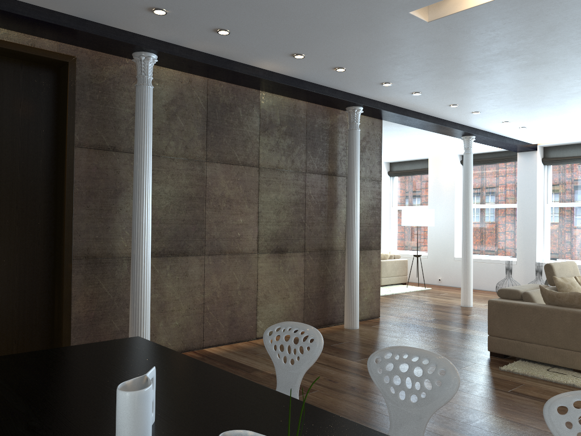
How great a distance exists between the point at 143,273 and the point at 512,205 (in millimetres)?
8627

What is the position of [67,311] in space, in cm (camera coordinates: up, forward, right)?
(-82, 444, -197)

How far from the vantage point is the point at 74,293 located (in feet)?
14.7

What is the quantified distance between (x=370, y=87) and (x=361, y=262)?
2.44 m

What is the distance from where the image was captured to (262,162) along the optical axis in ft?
19.4

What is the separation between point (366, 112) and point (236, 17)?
319 cm

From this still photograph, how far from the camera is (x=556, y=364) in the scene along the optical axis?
4754 millimetres

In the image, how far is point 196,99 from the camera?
17.4ft

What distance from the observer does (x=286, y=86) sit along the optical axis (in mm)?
5658

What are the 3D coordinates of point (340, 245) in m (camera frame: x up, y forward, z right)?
(-0.37, 6.80, 0.68)

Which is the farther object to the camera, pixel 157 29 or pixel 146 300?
pixel 146 300

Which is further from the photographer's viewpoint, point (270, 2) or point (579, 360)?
point (579, 360)

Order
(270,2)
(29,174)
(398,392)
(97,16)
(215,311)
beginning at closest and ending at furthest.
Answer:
1. (398,392)
2. (270,2)
3. (97,16)
4. (29,174)
5. (215,311)

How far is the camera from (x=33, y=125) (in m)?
4.48

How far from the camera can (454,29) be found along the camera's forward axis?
13.8 ft

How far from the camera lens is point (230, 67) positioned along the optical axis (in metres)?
5.08

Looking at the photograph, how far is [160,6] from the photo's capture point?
3.86 meters

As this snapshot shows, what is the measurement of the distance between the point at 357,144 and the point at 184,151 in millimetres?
2409

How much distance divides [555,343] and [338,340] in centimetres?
226

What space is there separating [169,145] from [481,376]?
370 centimetres

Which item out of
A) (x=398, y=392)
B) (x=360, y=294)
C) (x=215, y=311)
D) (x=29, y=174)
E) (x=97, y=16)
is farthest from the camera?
(x=360, y=294)

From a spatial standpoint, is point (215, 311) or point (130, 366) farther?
point (215, 311)

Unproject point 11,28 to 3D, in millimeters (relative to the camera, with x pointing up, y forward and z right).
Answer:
(1534, 4066, -2253)
